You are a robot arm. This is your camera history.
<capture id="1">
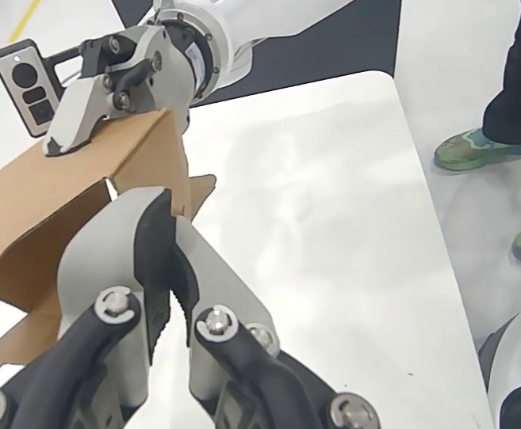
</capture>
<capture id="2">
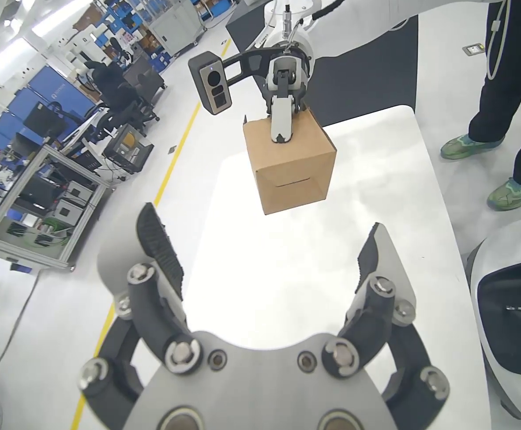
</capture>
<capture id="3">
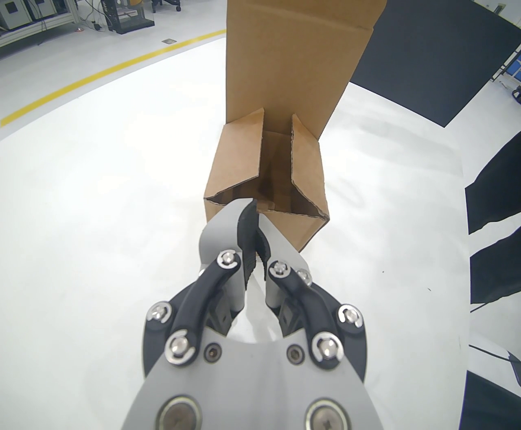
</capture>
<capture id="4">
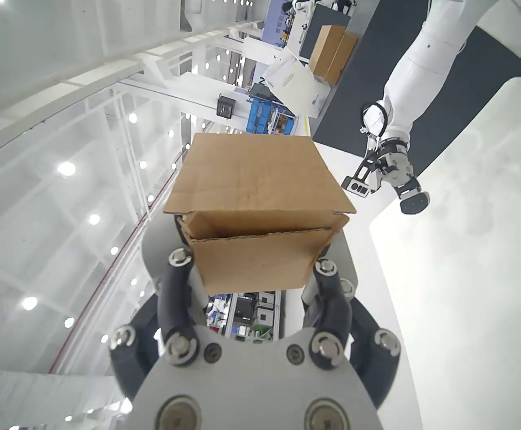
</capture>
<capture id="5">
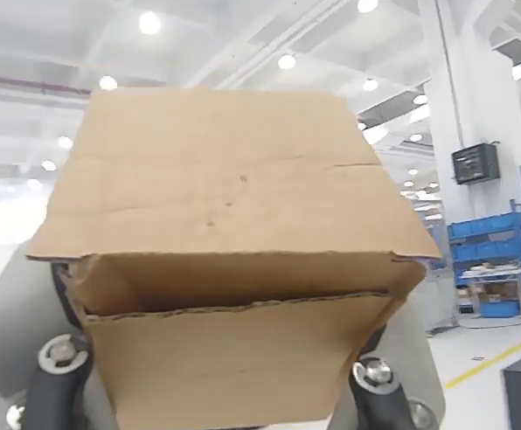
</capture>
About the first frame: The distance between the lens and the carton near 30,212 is 124mm.
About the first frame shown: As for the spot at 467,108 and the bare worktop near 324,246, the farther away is the spot at 467,108.
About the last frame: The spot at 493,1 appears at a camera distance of 6745mm.
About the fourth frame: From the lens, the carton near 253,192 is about 96mm away.
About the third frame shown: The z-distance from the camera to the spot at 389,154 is 308mm.
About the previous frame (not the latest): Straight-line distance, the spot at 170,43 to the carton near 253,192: 9752mm.
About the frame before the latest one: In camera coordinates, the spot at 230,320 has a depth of 2841mm.
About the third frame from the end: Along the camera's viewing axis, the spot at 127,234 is 193mm out.
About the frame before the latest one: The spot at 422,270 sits 527mm from the camera.
